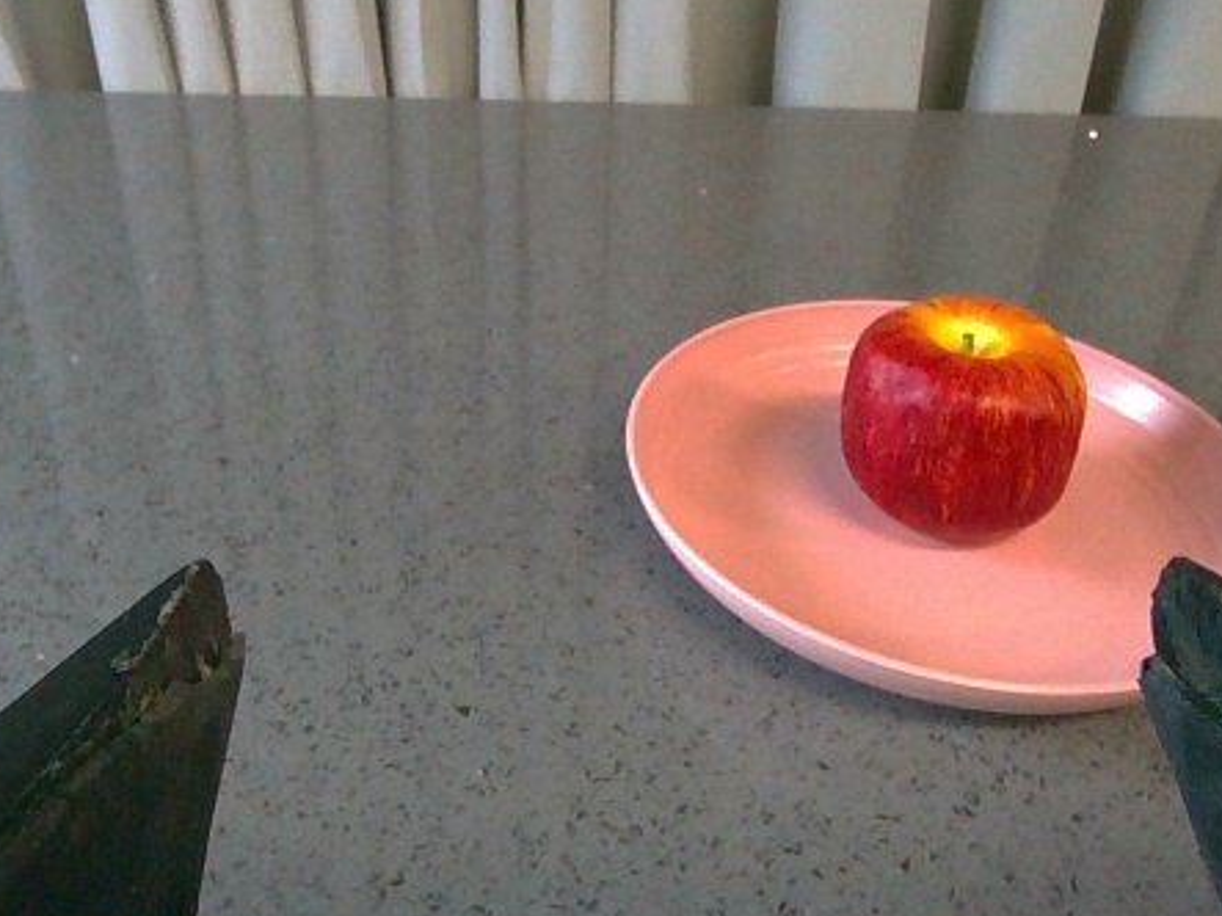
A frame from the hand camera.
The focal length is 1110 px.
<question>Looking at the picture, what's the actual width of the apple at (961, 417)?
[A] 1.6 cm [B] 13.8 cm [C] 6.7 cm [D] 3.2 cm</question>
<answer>[C] 6.7 cm</answer>
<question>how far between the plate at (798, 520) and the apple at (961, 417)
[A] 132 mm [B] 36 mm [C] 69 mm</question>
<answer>[C] 69 mm</answer>
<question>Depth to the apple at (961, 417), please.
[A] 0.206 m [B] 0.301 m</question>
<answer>[B] 0.301 m</answer>
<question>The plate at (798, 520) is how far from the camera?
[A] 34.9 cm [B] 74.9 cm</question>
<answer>[A] 34.9 cm</answer>
